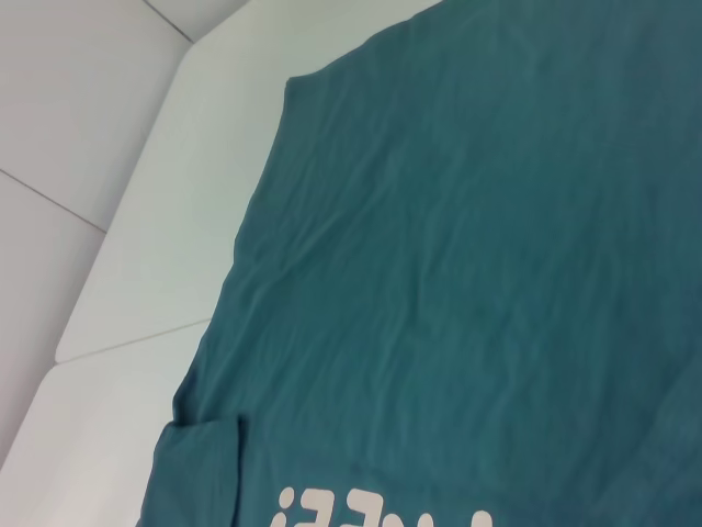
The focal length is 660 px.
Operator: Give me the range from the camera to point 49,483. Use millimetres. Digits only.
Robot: 684
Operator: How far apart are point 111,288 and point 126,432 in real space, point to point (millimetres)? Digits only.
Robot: 273
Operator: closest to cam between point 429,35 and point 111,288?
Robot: point 429,35
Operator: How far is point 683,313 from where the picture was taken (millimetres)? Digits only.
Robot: 314
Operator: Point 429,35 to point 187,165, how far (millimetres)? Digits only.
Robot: 409
